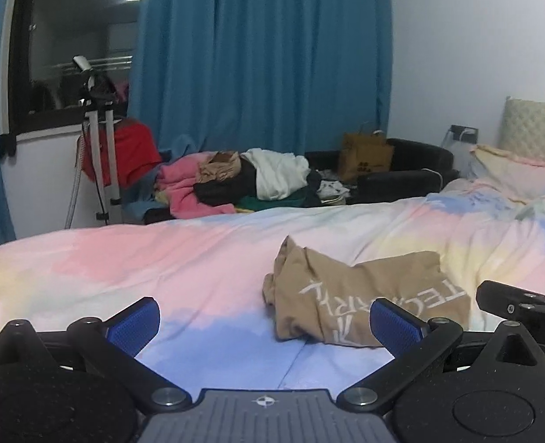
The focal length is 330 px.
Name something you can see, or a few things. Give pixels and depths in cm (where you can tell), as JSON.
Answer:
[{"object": "dark window", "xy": [74, 26]}, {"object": "bed", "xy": [183, 263], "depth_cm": 51.8}]

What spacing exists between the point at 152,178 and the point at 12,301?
1153 mm

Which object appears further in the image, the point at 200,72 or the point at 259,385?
the point at 200,72

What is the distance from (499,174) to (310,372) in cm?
125.9

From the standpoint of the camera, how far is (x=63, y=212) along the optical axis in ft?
5.15

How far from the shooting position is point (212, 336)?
1.232 feet

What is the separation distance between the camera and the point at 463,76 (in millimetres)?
1381

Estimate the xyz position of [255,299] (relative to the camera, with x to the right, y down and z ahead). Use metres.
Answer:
(-0.024, 0.108, 0.450)

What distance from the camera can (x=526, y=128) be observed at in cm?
107.0

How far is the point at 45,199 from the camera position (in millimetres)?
1509

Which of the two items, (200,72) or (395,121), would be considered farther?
(395,121)

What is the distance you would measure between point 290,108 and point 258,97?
195 mm

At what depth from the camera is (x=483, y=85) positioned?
128.9cm

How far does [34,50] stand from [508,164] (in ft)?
8.14

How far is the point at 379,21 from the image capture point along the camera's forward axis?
66.14 inches

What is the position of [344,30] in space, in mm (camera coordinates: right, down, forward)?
(422, -1101, 1642)

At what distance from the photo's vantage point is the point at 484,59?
1.24 metres

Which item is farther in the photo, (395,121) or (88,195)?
(395,121)
